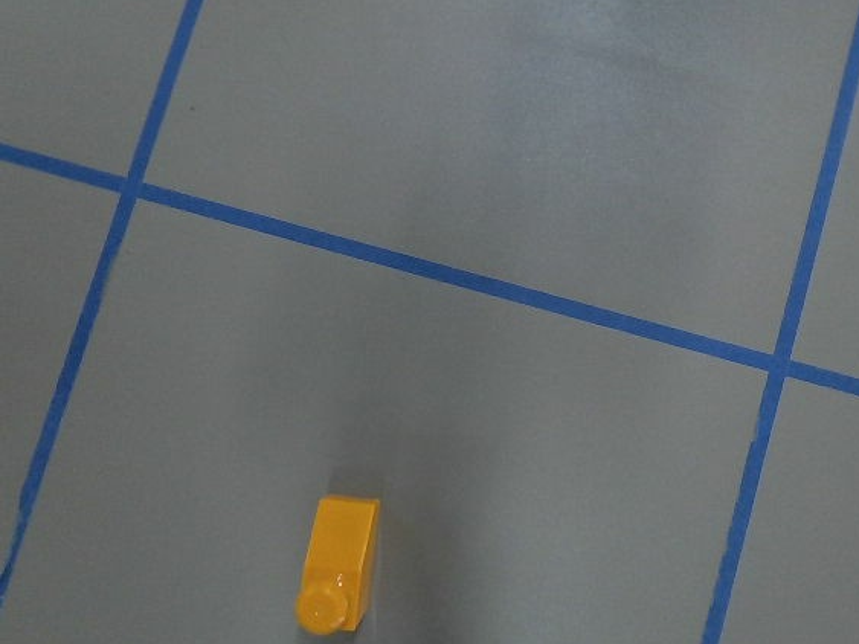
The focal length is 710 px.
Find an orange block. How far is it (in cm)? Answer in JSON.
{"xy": [337, 574], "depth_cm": 36.9}
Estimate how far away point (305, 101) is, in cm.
43.1
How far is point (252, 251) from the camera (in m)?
0.423
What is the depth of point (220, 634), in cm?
40.3
